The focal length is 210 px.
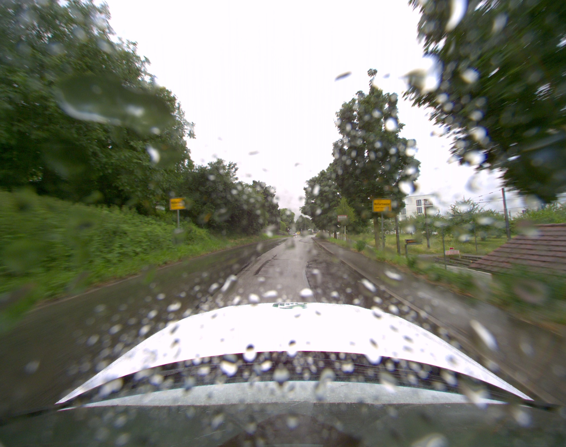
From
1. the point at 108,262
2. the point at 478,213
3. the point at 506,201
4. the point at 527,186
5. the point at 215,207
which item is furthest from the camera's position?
the point at 478,213

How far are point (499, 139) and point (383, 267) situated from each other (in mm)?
4208

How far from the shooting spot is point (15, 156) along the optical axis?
32.8ft

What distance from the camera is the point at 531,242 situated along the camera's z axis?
8.68 meters

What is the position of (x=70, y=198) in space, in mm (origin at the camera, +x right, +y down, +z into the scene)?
(-13681, -1500, 13413)

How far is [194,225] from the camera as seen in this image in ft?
48.6

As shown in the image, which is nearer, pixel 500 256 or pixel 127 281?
pixel 127 281

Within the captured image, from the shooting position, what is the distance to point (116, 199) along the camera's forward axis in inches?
737

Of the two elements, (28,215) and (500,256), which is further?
(500,256)

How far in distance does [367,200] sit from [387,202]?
1.72 metres

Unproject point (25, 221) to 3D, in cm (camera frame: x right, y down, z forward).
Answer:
(-614, -2, 497)

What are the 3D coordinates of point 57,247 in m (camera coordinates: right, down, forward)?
(-5.86, 0.64, 5.41)

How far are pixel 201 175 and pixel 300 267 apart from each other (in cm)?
1300

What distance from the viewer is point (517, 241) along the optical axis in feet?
30.2

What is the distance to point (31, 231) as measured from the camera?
15.7ft

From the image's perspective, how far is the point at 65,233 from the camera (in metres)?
5.90

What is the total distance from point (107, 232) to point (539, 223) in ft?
56.8

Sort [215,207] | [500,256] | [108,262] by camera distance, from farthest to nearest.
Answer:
[215,207] → [500,256] → [108,262]

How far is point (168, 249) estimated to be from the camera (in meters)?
9.43

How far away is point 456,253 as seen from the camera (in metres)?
29.2

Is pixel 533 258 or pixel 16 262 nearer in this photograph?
pixel 16 262

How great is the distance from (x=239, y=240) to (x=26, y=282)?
16195 mm

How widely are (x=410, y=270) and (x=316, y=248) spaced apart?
27.1ft
